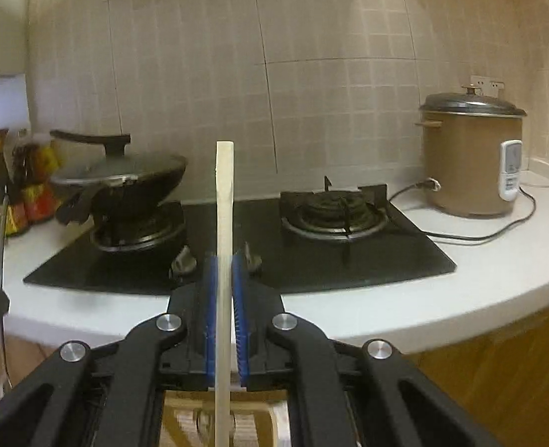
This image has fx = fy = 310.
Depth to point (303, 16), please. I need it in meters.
0.696 m
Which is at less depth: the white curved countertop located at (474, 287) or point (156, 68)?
The white curved countertop located at (474, 287)
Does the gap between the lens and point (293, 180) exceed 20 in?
Yes
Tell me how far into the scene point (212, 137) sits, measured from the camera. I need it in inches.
32.2 in
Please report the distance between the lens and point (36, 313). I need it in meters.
0.343 m
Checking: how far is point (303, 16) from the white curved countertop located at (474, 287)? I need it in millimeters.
754 mm
